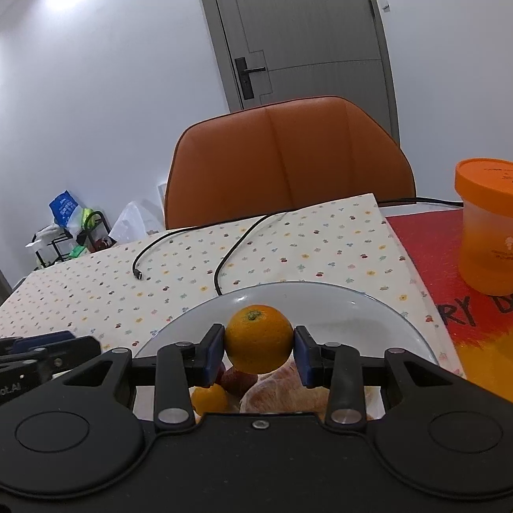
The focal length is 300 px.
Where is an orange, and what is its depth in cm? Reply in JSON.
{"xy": [259, 335], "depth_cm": 12.5}
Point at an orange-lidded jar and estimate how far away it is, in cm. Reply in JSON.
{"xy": [505, 196], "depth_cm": 15.8}
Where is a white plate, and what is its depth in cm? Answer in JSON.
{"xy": [336, 314], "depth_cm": 20.9}
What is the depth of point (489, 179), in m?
0.179
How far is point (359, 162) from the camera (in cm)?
52.7
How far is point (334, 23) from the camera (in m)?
1.107
